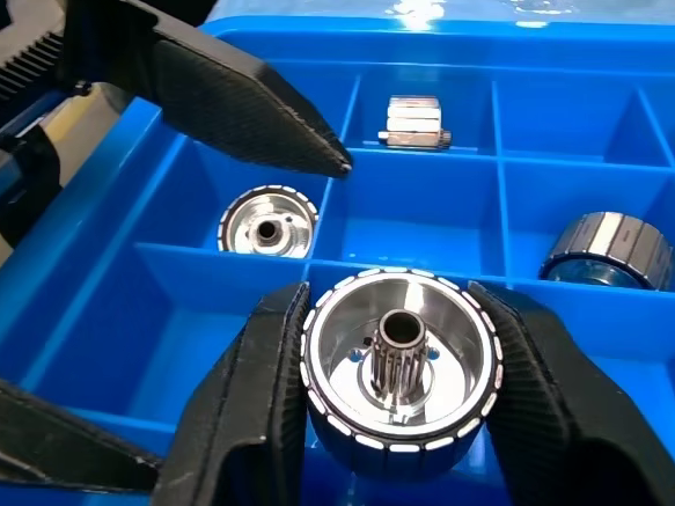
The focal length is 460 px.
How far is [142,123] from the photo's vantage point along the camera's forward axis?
0.149 meters

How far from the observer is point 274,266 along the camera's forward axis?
0.134 m

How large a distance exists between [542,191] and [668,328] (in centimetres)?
5.5

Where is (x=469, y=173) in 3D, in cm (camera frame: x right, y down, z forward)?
(4.5, -2.7, 15.4)

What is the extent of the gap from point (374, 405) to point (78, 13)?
106 mm

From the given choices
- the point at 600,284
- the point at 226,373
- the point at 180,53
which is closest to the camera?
the point at 226,373

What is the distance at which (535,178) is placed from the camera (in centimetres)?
15.2

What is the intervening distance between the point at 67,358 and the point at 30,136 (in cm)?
5.5

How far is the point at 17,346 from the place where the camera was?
101mm

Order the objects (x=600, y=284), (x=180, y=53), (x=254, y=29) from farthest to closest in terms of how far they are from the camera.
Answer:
(x=254, y=29) → (x=600, y=284) → (x=180, y=53)

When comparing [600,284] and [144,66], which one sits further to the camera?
[600,284]

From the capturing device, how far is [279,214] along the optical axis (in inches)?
6.13

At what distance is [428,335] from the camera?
0.283 feet

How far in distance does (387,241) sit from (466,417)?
0.106 meters

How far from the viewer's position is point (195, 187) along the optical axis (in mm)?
166

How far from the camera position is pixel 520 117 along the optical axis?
0.180 metres

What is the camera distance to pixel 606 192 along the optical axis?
0.494 ft

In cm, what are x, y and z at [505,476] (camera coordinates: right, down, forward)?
(2.9, 3.8, 7.8)

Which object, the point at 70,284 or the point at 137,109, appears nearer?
the point at 70,284

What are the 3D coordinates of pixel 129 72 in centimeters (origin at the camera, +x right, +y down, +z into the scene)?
(-5.1, -4.4, 10.9)

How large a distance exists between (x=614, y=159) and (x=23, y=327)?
0.199 m

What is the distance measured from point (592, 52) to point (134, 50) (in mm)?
146

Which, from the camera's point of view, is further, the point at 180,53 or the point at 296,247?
the point at 296,247
